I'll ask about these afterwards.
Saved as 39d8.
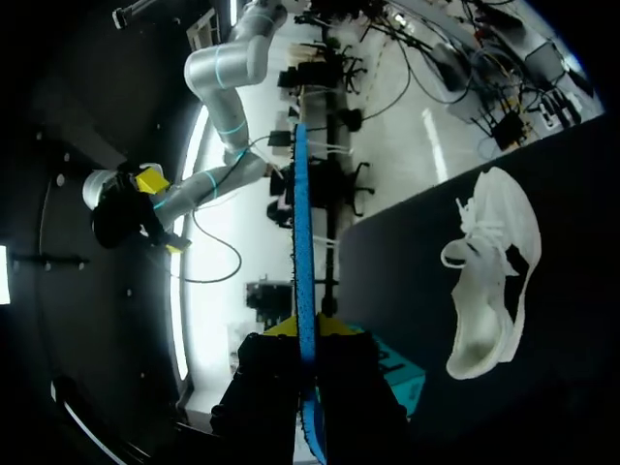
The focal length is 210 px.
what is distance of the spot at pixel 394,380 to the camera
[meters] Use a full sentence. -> In this image, the depth of the spot at pixel 394,380 is roughly 0.32m.
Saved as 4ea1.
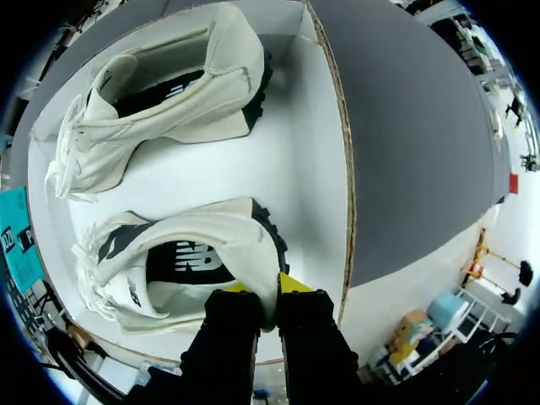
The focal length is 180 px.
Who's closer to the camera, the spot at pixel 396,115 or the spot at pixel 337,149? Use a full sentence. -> Checking the spot at pixel 396,115 against the spot at pixel 337,149, the one with less depth is the spot at pixel 337,149.
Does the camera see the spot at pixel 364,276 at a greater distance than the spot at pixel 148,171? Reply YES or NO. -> YES
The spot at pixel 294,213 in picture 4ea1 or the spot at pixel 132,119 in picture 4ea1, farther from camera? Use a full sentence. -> Of the spot at pixel 294,213 in picture 4ea1 and the spot at pixel 132,119 in picture 4ea1, the one sitting further away is the spot at pixel 294,213 in picture 4ea1.
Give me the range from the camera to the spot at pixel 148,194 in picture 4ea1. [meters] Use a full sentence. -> The spot at pixel 148,194 in picture 4ea1 sits 0.17m from the camera.
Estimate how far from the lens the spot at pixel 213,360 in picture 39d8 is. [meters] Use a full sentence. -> Measured from the camera, the spot at pixel 213,360 in picture 39d8 is 2.78m away.
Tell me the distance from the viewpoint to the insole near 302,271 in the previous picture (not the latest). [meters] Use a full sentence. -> The camera depth at the insole near 302,271 in the previous picture (not the latest) is 0.08m.
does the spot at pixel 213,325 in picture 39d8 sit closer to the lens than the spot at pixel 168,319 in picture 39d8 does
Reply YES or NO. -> NO
